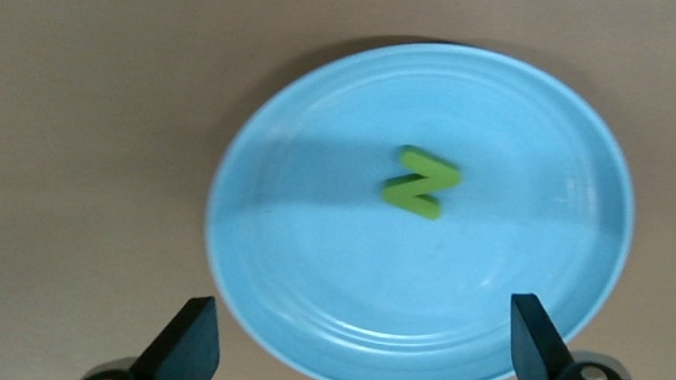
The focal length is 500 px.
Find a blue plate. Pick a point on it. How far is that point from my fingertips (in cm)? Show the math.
Where the fingertips would meet: at (364, 304), depth ≈ 16.4 cm
Blue plate: at (305, 263), depth ≈ 25.8 cm
Ahead = object depth - fingertip depth = 25.8 - 16.4 = 9.4 cm
Right of the fingertips ≈ -3.6 cm
Down from the fingertips ≈ 1.3 cm
Total distance = √(ahead² + right² + down²) = √(9.4² + (-3.6)² + 1.3²) = 10.1 cm
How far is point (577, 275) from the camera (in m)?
0.255
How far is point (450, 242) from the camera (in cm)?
25.8
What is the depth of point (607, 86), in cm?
23.3
